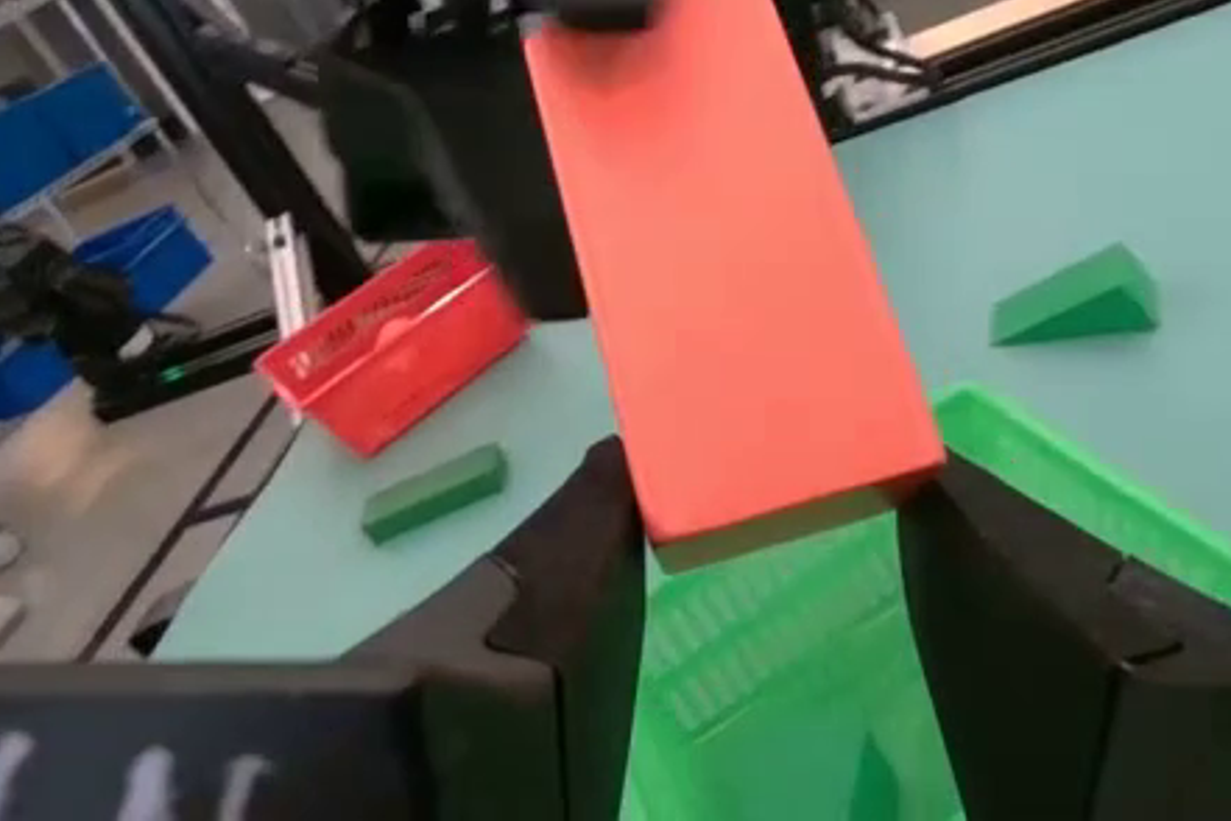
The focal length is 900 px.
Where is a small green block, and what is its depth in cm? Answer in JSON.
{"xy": [1095, 300], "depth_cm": 34.3}
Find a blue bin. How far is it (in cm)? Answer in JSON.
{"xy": [152, 247], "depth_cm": 320.1}
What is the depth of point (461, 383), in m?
0.53
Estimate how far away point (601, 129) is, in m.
0.11
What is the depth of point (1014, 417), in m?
0.26
